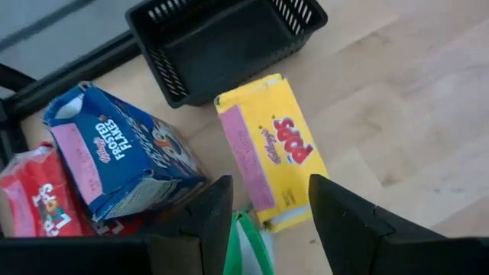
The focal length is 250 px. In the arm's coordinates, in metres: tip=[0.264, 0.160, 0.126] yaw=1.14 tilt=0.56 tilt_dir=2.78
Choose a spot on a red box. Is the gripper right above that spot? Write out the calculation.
Red box: at (30, 200)
Spot straight below the gripper: (268, 183)
Gap right in the image ≈ -0.130 m
Gap up in the image ≈ -0.008 m
Image right, in the arm's axes = (cos(yaw), sin(yaw)) = (cos(1.14), sin(1.14)) = (0.418, 0.909)
Image up, in the arm's axes = (-sin(yaw), cos(yaw)) = (-0.909, 0.418)
Move = gap right × image right + gap up × image up = -0.130 × (0.418, 0.909) + (-0.008) × (-0.909, 0.418) = (-0.047, -0.122) m
Target = tip + move = (0.264, 0.160) + (-0.047, -0.122) = (0.217, 0.038) m
Distance to move = √((-0.047)² + (-0.122)²) = 0.131 m
Lined up (within 0.02 m)? 0.131 ≥ 0.02, so no
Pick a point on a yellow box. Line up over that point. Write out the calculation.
Yellow box: at (273, 149)
Spot straight below the gripper: (268, 183)
Gap right in the image ≈ 0.002 m
Gap up in the image ≈ 0.016 m
Image right, in the arm's axes = (cos(yaw), sin(yaw)) = (cos(1.14), sin(1.14)) = (0.418, 0.909)
Image up, in the arm's axes = (-sin(yaw), cos(yaw)) = (-0.909, 0.418)
Move = gap right × image right + gap up × image up = 0.002 × (0.418, 0.909) + 0.016 × (-0.909, 0.418) = (-0.014, 0.009) m
Target = tip + move = (0.264, 0.160) + (-0.014, 0.009) = (0.250, 0.169) m
Distance to move = √((-0.014)² + 0.009²) = 0.017 m
Already lined up (within 0.02 m)? 0.017 < 0.02, so yes
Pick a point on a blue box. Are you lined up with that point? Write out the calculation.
Blue box: at (114, 157)
Spot straight below the gripper: (268, 183)
Gap right in the image ≈ -0.083 m
Gap up in the image ≈ 0.015 m
Image right, in the arm's axes = (cos(yaw), sin(yaw)) = (cos(1.14), sin(1.14)) = (0.418, 0.909)
Image up, in the arm's axes = (-sin(yaw), cos(yaw)) = (-0.909, 0.418)
Move = gap right × image right + gap up × image up = -0.083 × (0.418, 0.909) + 0.015 × (-0.909, 0.418) = (-0.048, -0.069) m
Target = tip + move = (0.264, 0.160) + (-0.048, -0.069) = (0.216, 0.091) m
Distance to move = √((-0.048)² + (-0.069)²) = 0.084 m
Lined up (within 0.02 m)? 0.084 ≥ 0.02, so no
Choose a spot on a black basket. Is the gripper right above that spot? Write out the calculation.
Black basket: at (229, 38)
Spot straight below the gripper: (268, 183)
Gap right in the image ≈ -0.035 m
Gap up in the image ≈ 0.161 m
Image right, in the arm's axes = (cos(yaw), sin(yaw)) = (cos(1.14), sin(1.14)) = (0.418, 0.909)
Image up, in the arm's axes = (-sin(yaw), cos(yaw)) = (-0.909, 0.418)
Move = gap right × image right + gap up × image up = -0.035 × (0.418, 0.909) + 0.161 × (-0.909, 0.418) = (-0.161, 0.035) m
Target = tip + move = (0.264, 0.160) + (-0.161, 0.035) = (0.103, 0.195) m
Distance to move = √((-0.161)² + 0.035²) = 0.165 m
Lined up (within 0.02 m)? 0.165 ≥ 0.02, so no
